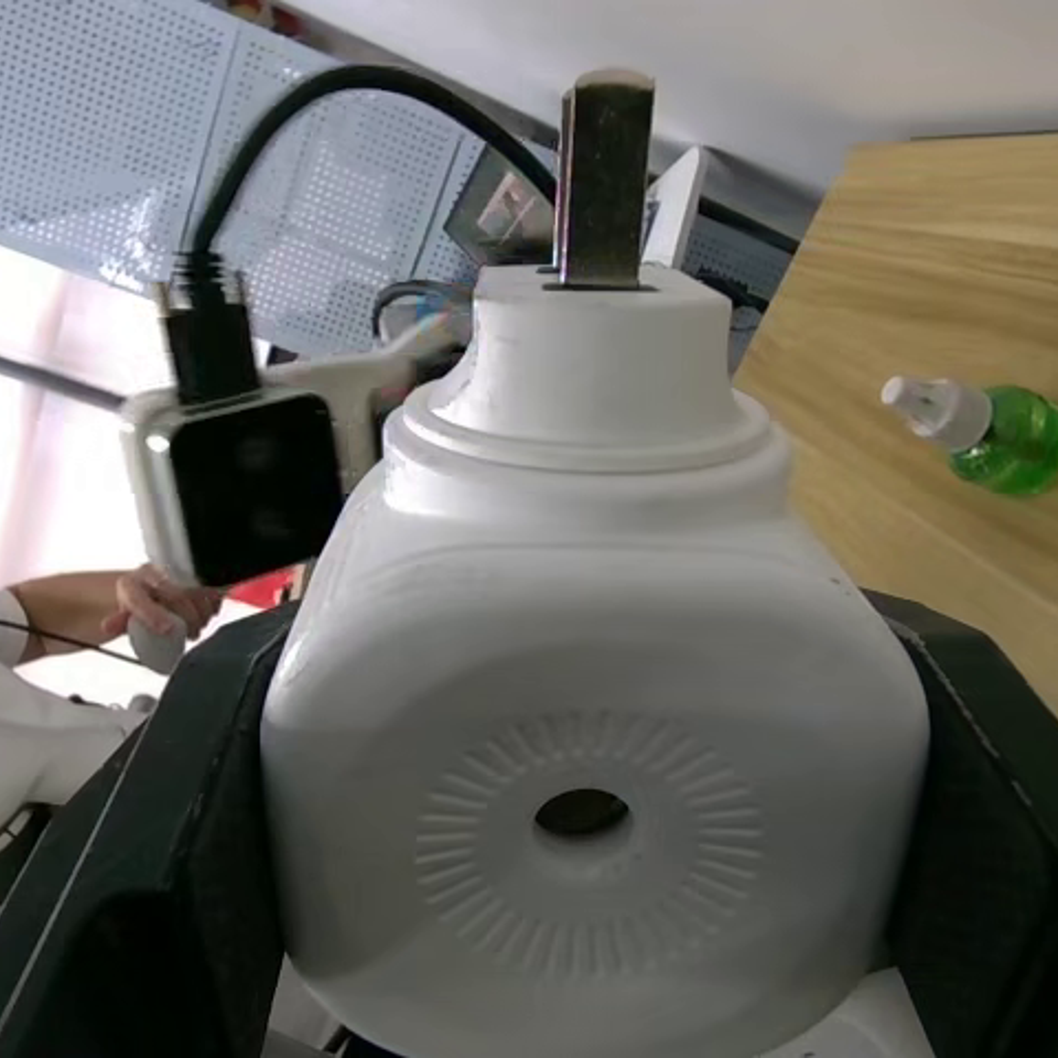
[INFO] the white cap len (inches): 2
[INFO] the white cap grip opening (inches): 1
